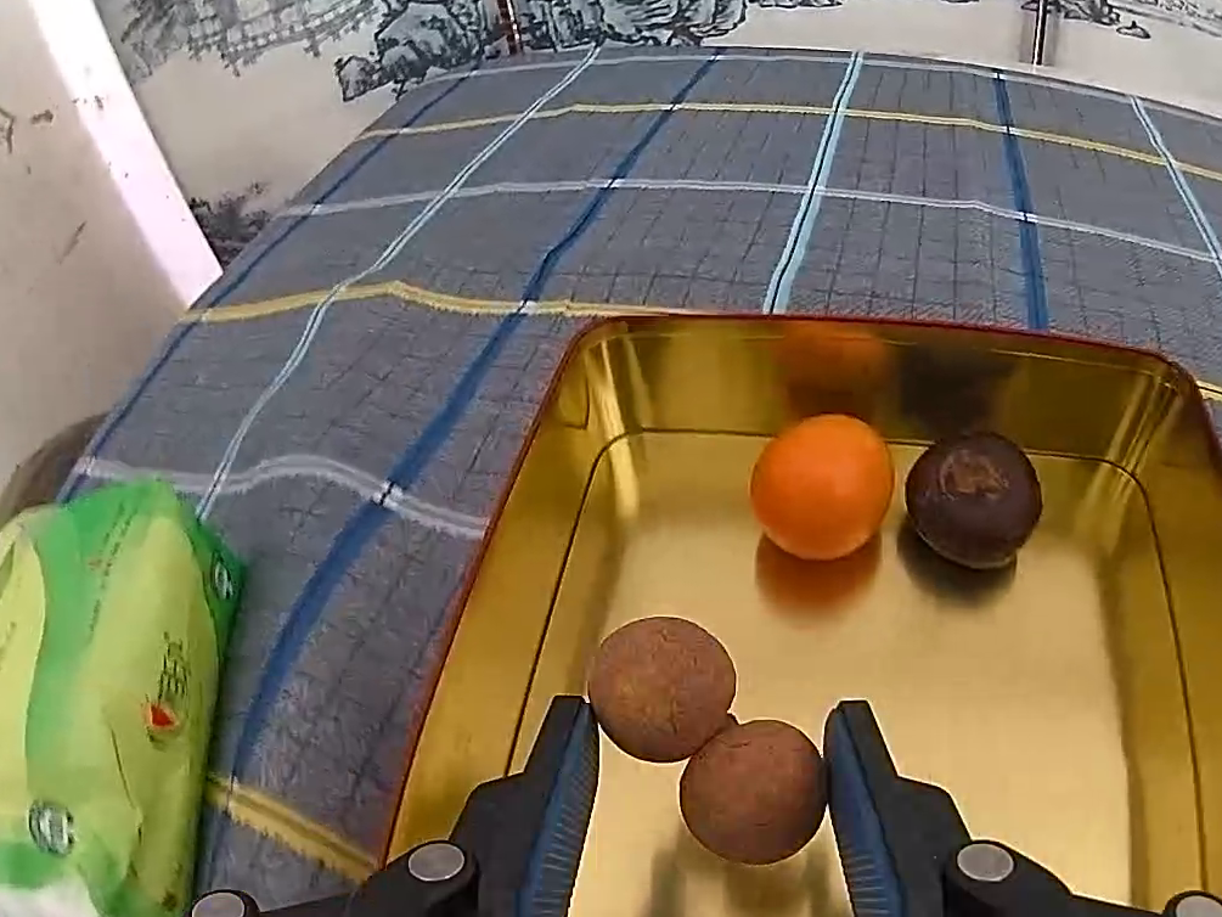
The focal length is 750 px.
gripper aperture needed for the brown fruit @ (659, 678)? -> A gripper closing on the brown fruit @ (659, 678) needs an opening of about 2cm.
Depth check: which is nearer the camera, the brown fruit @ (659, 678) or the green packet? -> Of the brown fruit @ (659, 678) and the green packet, the one in front from the camera's view is the brown fruit.
